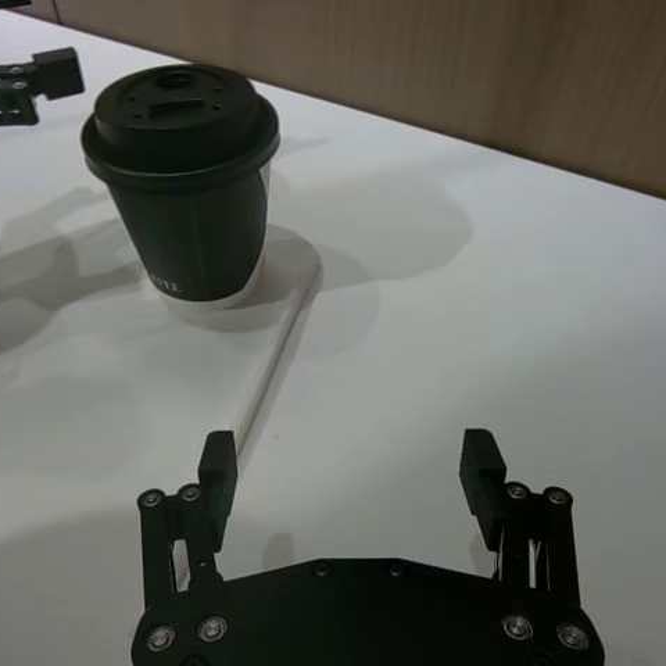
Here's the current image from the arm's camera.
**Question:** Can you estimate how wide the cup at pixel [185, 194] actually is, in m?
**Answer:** ~0.080 m

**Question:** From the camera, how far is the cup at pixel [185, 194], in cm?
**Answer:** ~23.0 cm

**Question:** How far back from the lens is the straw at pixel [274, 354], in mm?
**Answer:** ~288 mm

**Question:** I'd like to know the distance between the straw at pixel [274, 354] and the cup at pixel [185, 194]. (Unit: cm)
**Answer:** ~9.7 cm

